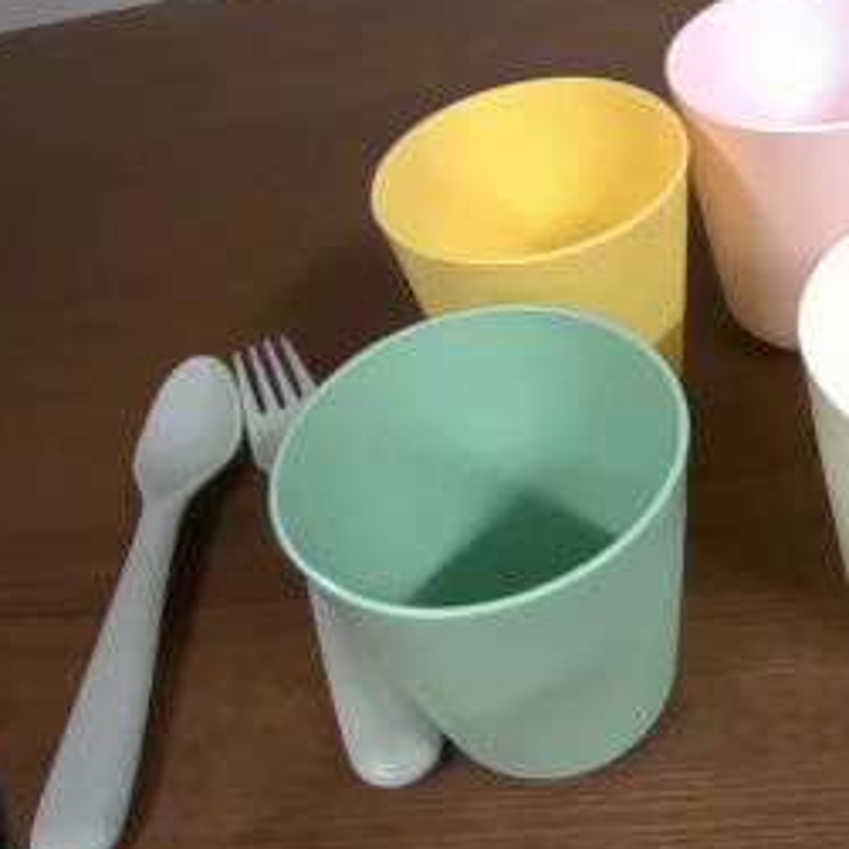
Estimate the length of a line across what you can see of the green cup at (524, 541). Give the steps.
True size: about 7.3 cm
Endpoints: (276, 530), (682, 549)
Size in pixels = sqrt((682 - 276)^2 + (549 - 530)^2) = 406 px
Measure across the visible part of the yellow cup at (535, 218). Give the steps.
True size: about 7.4 cm
Endpoints: (375, 211), (686, 225)
Size in pixels = sqrt((686 - 375)^2 + (225 - 211)^2) = 311 px
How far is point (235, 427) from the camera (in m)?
0.330
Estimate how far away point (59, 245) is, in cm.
44.0
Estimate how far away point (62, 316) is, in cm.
40.5
